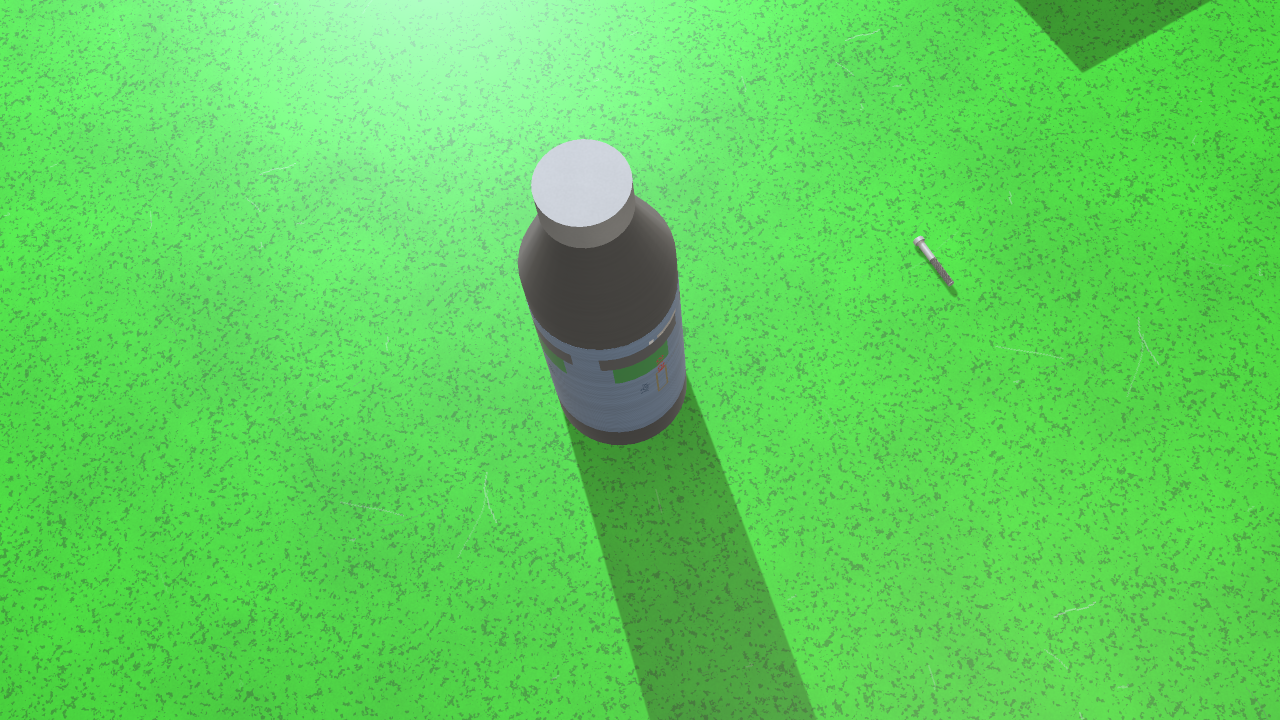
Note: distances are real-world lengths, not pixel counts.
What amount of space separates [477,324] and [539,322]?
0.369 ft

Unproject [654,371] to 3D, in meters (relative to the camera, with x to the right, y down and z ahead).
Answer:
(0.005, 0.004, 0.463)

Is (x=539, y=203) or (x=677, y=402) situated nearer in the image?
(x=539, y=203)

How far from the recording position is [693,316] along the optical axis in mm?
538

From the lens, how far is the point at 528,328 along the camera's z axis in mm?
540

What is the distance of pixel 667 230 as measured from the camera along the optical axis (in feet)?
1.401

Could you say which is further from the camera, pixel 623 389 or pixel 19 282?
pixel 19 282

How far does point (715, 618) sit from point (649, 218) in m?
0.161

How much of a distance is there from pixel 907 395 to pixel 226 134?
32.2 centimetres

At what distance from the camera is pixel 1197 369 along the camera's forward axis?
1.688 ft

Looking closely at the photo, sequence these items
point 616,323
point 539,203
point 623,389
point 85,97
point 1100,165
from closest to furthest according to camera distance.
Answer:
1. point 539,203
2. point 616,323
3. point 623,389
4. point 1100,165
5. point 85,97

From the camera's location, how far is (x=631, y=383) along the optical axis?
18.19 inches

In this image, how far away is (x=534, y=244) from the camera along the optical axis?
1.350 feet

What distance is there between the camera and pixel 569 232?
0.383 meters

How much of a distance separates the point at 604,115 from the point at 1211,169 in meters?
0.259

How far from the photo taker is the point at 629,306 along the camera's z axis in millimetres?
414

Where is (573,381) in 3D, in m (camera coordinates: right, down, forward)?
(-0.024, 0.008, 0.465)
